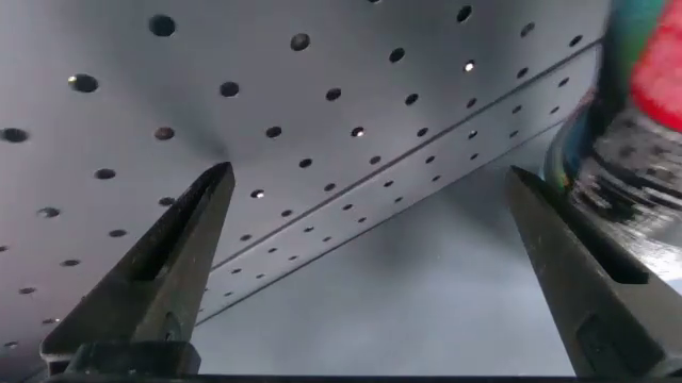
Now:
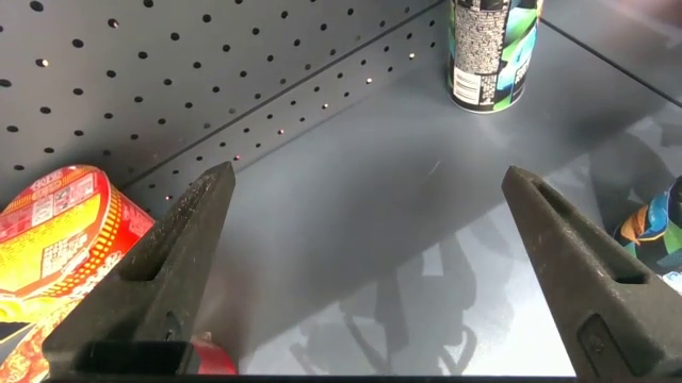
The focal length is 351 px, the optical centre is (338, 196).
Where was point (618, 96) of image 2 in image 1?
out of view
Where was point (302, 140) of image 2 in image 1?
[286, 298]
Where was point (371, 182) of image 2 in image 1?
out of view
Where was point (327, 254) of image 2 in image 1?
out of view
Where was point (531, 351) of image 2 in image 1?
out of view
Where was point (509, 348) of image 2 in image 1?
out of view
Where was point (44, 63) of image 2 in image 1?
out of view
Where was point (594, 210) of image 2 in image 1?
out of view
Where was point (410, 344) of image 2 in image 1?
out of view
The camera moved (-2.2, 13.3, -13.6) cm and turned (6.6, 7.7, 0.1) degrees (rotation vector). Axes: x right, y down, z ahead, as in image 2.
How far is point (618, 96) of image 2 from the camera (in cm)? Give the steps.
In image 1: out of view, so can't triangulate
Estimated depth ≈ 28.0 cm
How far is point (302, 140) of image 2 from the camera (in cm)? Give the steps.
In image 1: (286, 298)
Lens distortion: small
Corrected for the turn = (286, 298) rotated by (-6.6, -7.7, -0.1) degrees = (233, 348)
Shift in y = 348 - 140 = 208 px
Pixels from centre = 348 - 196 = 152 px
Depth = (focal length · move down - pixels from centre · move ahead) / shift = (351 · 13.3 - 152 · (-13.6)) / 208 = (4668.3 - (-2067.2)) / 208 = 6735.5 / 208 = 32.4 cm
